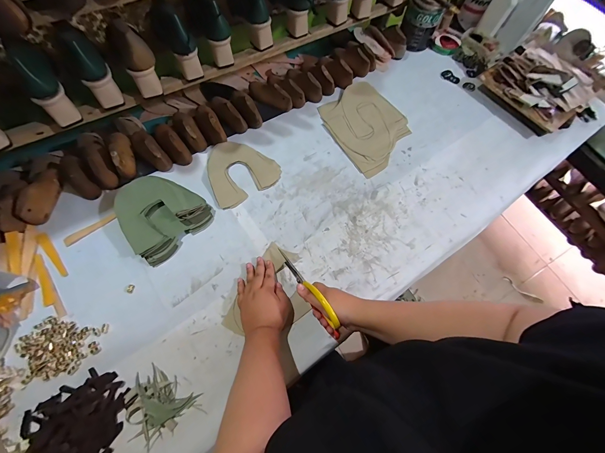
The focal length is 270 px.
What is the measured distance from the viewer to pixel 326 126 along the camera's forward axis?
74.6 centimetres

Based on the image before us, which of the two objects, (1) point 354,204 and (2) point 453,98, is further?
(2) point 453,98

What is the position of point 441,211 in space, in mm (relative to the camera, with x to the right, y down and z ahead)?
(349, -38, 673)

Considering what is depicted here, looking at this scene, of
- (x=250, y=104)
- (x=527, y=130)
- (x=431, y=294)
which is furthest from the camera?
(x=431, y=294)

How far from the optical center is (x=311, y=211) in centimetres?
65.2

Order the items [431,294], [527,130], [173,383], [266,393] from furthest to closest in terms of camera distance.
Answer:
[431,294] → [527,130] → [173,383] → [266,393]

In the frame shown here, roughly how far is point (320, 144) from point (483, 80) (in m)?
0.549

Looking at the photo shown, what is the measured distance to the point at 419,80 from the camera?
83.6 cm

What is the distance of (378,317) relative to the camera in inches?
16.97

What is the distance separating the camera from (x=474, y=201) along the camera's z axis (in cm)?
68.1

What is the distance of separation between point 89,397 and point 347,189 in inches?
26.02

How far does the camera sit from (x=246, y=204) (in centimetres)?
64.8

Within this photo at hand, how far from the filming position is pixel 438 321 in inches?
15.55

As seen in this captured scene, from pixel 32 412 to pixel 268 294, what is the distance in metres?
0.452

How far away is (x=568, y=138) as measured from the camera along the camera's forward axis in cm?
79.3

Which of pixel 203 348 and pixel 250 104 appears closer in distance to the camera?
pixel 203 348

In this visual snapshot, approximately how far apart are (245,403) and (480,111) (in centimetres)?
96.4

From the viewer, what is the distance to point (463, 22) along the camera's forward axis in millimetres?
926

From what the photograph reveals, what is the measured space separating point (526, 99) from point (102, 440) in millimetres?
1245

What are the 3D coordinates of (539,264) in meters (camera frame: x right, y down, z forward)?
(1.309, 0.210, 1.482)

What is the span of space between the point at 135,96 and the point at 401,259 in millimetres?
721

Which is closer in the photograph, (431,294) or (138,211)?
(138,211)

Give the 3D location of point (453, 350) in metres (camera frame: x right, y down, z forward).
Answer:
(0.145, 0.120, 0.258)
